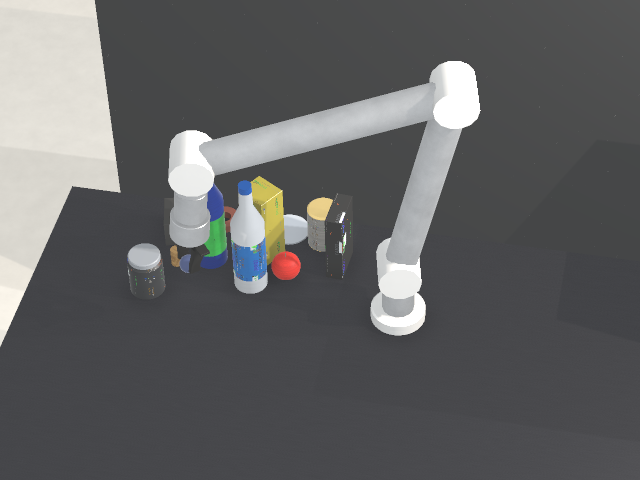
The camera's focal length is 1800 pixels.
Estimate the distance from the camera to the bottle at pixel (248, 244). 3.97 m.
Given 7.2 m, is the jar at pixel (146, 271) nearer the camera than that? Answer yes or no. Yes.
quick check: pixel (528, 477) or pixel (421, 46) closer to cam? Pixel (528, 477).
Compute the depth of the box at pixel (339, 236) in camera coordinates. 4.01 m.
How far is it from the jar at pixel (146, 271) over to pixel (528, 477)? 0.97 m.
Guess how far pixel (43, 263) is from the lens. 4.17 m.
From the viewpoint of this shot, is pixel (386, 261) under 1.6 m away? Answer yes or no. No.
